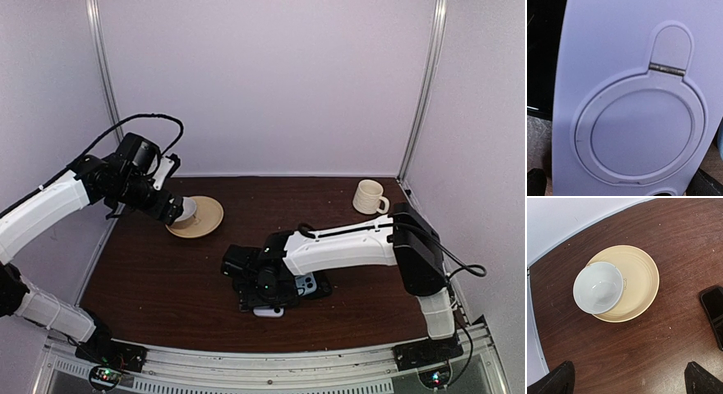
Find the distance between the phone case @ (650,69) and the camera. Tell me briefly.
Estimated at 5.9 cm.
Determine whether the surface at (619,182) is positioned at a distance of less than 10 cm from the camera. (Y/N)
Y
Compute the norm of the vector from the surface at (539,95) to the phone case @ (650,69). Answer in a sentence.
My estimate is 5.1 cm.
What distance separates the surface at (696,161) from the camera? Answer in a sentence.
It's about 7.9 cm away.
How much distance separates the camera from the surface at (574,175)? Answer in a sentence.
The surface at (574,175) sits about 7.2 cm away.
